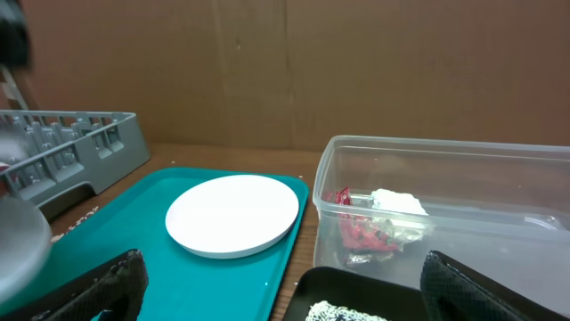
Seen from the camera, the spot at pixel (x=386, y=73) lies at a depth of 53.0 cm.
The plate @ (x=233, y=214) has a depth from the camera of 42.0 cm.
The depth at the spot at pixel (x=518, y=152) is 36.5 cm.
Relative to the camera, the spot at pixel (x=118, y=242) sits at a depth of 38.5 cm.
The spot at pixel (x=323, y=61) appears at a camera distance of 55.0 cm.
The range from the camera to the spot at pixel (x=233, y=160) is 61.5 cm.
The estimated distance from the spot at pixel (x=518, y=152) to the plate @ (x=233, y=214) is 38.6 cm.
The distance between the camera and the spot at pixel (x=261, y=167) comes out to 57.7 cm.
